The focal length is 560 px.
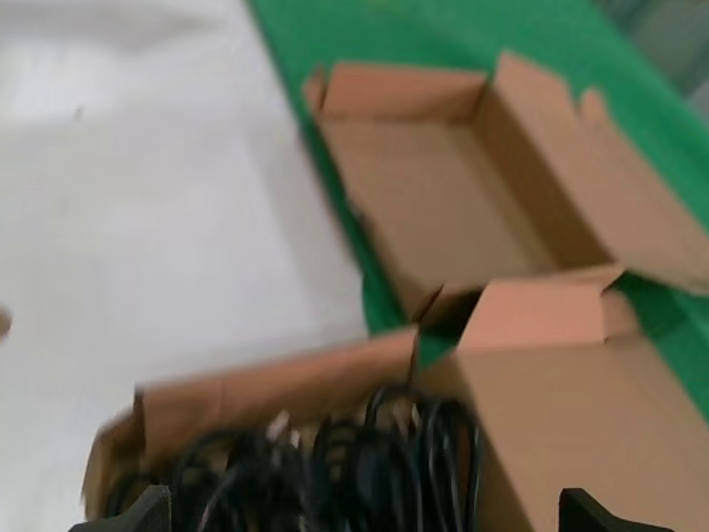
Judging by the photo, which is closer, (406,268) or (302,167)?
(406,268)

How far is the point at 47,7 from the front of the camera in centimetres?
52.1

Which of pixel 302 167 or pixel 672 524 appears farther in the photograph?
pixel 302 167

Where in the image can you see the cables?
(334, 495)

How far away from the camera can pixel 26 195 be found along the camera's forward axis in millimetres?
391

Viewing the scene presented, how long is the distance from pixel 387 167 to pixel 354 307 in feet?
0.52

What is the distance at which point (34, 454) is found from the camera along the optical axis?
296mm

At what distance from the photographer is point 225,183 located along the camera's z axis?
0.46 metres

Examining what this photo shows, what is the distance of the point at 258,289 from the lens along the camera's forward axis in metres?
0.40

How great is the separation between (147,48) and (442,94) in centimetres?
29.3

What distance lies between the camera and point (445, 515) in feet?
1.01

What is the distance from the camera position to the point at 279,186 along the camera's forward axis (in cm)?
47.2

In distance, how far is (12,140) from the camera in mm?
416

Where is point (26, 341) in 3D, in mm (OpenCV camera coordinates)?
(-204, 47, 331)

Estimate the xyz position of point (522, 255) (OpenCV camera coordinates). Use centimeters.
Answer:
(15.1, -0.9, 50.7)

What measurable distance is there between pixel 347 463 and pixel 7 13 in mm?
512

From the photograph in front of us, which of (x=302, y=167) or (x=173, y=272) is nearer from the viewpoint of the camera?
(x=173, y=272)

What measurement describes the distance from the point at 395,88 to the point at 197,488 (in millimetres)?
399
